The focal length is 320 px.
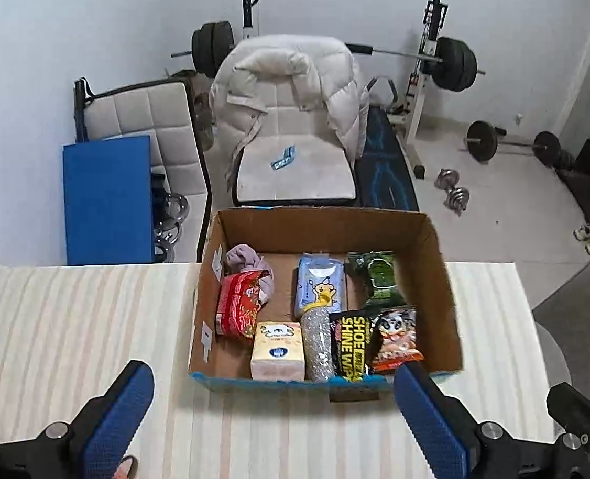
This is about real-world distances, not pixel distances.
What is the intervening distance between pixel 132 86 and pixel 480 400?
1.189 m

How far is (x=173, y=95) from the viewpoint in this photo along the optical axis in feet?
2.814

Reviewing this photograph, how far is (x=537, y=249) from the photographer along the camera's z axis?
1.525m

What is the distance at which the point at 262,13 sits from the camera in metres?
1.544

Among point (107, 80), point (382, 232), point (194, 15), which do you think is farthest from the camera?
point (194, 15)

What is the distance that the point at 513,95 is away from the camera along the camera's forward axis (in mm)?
1866

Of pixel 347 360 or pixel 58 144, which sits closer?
pixel 347 360

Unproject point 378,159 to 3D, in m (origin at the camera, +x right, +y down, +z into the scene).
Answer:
(0.440, -0.423, 1.617)

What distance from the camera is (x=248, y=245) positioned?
540 mm

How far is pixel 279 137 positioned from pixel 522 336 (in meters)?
1.134

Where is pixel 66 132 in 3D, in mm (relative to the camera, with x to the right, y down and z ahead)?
(-716, -367, 796)

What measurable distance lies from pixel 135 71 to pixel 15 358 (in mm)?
1303

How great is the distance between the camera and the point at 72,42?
2.342 feet

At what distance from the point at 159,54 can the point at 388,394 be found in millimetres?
1839

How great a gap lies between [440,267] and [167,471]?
1.613 feet

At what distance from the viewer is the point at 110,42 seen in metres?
0.947

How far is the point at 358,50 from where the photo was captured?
1.458m

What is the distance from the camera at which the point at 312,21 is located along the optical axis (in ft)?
5.234

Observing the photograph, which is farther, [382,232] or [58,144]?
[58,144]

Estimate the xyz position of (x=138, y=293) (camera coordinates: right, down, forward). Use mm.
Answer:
(-278, 92, 517)

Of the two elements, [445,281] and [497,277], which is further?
[497,277]

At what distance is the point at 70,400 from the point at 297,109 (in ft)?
4.035

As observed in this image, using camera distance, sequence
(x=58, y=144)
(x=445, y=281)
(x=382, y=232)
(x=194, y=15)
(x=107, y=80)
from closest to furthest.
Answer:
(x=445, y=281) < (x=382, y=232) < (x=58, y=144) < (x=107, y=80) < (x=194, y=15)
